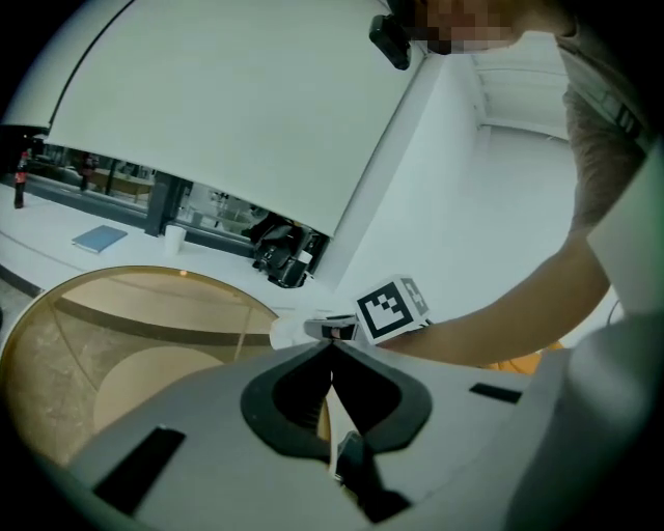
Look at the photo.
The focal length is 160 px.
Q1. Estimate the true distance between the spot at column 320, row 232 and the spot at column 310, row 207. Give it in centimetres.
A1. It comes to 16.1 cm.

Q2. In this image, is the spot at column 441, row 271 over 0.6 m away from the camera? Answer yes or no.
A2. Yes.

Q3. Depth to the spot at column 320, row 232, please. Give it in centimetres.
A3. 89.8 cm or so.

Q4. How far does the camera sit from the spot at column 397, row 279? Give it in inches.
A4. Looks like 7.0 in.

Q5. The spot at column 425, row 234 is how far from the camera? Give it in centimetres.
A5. It's 115.3 cm away.

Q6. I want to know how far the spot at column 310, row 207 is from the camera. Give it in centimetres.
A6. Close to 79.1 cm.

